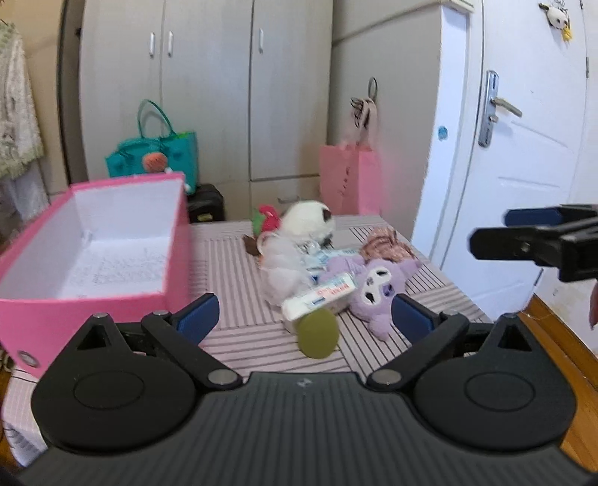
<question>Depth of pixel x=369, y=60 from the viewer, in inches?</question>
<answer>Approximately 33in.</answer>
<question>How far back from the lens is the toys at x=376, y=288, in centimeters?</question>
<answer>I'd estimate 30cm.</answer>
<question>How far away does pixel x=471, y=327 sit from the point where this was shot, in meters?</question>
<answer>About 0.09m.</answer>
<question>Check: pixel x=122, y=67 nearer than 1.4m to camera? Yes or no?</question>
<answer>yes</answer>
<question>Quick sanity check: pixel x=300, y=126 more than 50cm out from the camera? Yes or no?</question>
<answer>yes</answer>
